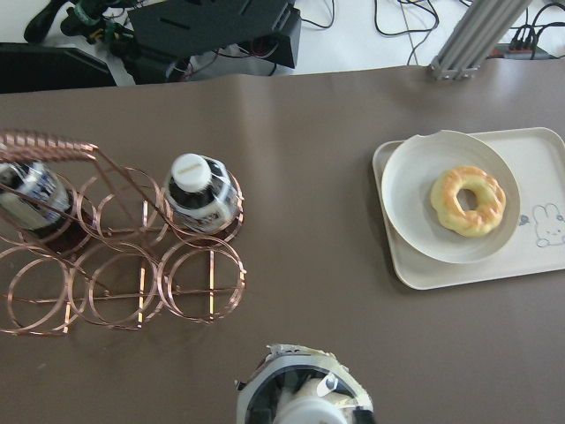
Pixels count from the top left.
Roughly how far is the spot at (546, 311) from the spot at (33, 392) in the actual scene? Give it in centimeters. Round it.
68 centimeters

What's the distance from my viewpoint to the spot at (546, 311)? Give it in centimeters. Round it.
57 centimeters

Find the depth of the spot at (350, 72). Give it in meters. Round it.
0.69 meters

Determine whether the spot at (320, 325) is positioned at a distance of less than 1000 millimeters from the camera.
yes

